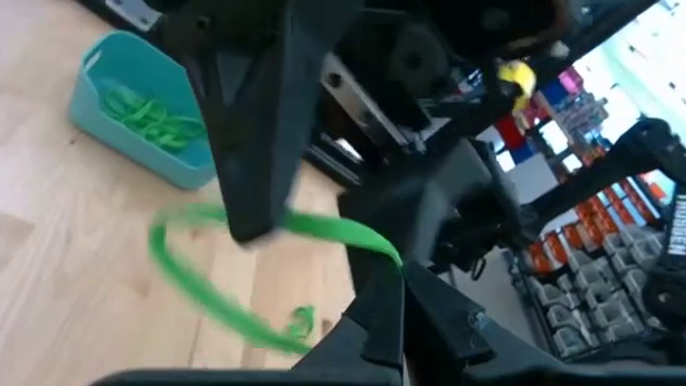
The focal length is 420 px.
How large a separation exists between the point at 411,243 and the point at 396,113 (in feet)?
0.186

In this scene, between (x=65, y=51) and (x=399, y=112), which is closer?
(x=399, y=112)

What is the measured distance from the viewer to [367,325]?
6.9 centimetres

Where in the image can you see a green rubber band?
[204,286]

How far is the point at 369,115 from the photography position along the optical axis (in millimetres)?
162

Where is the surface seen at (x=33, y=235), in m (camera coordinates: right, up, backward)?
(-0.225, -0.031, -0.310)

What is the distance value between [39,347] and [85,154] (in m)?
0.174

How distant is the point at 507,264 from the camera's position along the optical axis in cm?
359.8

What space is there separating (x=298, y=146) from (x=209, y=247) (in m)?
0.342

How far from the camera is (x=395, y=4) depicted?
15.1cm

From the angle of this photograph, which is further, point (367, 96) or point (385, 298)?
point (367, 96)

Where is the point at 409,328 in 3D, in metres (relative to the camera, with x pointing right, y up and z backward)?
(0.014, -0.028, -0.085)

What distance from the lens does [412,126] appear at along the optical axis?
0.173 metres

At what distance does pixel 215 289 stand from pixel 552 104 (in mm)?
4197

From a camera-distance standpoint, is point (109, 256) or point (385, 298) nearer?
point (385, 298)

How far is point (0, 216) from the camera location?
0.993 ft

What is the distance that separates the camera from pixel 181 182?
1.390 feet

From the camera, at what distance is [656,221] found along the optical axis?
305.4 cm
